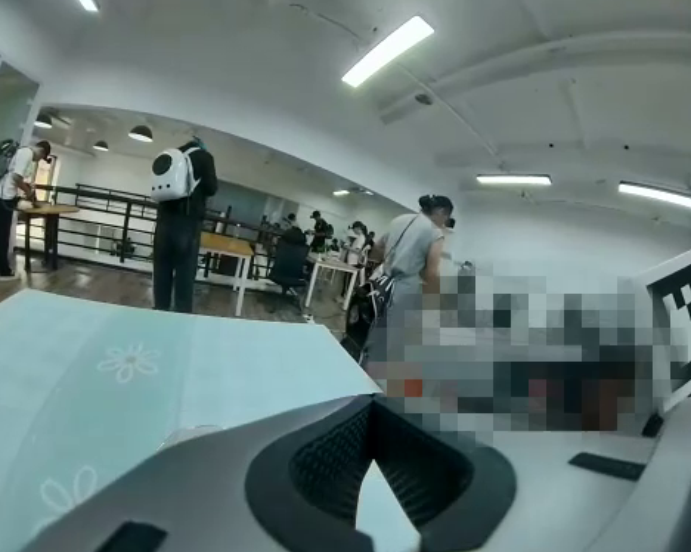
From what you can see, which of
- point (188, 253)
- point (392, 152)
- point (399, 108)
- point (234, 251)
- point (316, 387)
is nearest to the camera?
point (316, 387)

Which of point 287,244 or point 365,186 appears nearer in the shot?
point 287,244

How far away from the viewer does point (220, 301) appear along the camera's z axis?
2442mm

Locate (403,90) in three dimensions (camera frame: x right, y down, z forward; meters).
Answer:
(0.758, -2.622, 2.609)

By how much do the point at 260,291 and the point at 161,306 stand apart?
1.668 m

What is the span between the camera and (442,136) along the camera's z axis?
330.8 cm

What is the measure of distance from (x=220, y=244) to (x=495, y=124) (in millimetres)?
3845

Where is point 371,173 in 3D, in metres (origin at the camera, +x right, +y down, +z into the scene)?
(0.414, -1.737, 3.605)

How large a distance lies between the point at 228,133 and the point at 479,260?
16.049 feet

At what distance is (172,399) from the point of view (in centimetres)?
34.9

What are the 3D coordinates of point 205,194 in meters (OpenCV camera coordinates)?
(-1.108, -0.657, 1.608)

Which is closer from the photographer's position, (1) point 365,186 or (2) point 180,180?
(2) point 180,180

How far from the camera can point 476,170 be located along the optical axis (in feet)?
12.024

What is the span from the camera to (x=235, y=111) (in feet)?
8.116

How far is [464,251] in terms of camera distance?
4573 mm

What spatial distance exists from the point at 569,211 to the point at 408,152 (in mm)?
3097

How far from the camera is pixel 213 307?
2231 mm

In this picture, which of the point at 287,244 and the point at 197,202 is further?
the point at 287,244

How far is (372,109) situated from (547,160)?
2868mm

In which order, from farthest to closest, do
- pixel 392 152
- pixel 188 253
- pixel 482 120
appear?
pixel 392 152 → pixel 482 120 → pixel 188 253

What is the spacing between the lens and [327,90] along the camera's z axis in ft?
9.377

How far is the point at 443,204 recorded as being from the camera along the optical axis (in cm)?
141.3

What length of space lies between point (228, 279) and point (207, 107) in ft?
7.795
